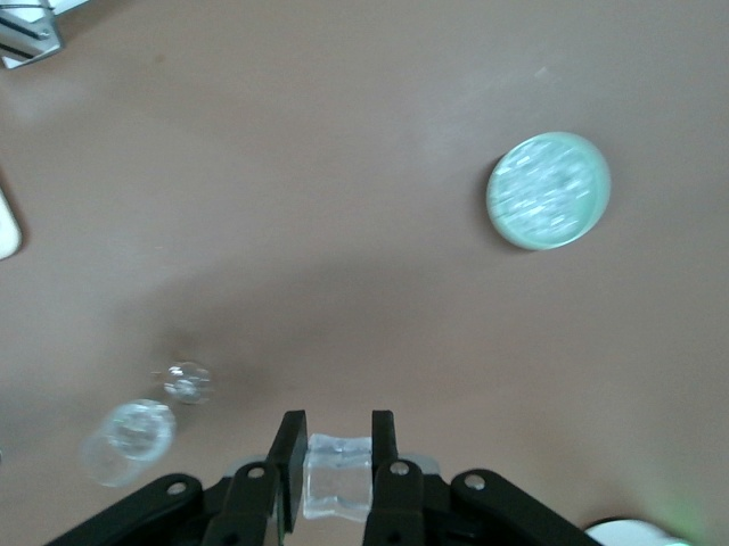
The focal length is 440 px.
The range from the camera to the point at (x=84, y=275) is 645 mm.
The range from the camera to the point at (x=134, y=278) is 640 mm.
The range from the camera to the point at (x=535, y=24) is 535 mm.
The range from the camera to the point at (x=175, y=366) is 662 mm.
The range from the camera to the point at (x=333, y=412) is 657 mm.
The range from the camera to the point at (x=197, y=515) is 106 mm.
